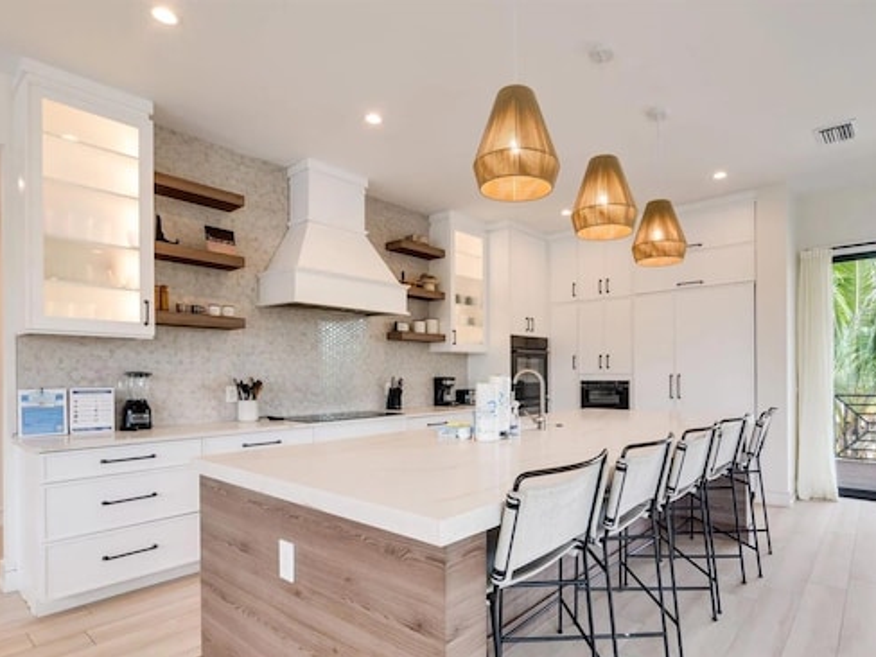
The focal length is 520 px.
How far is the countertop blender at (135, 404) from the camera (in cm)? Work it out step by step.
Edge pixels: (135, 370), (135, 431)
Real size ≈ 37.2 cm
Size in the image = 431 - 370 = 61 px
Distance from the camera = focal length × real size / size in the image = 520 × 37.2 / 61 = 317.1 cm
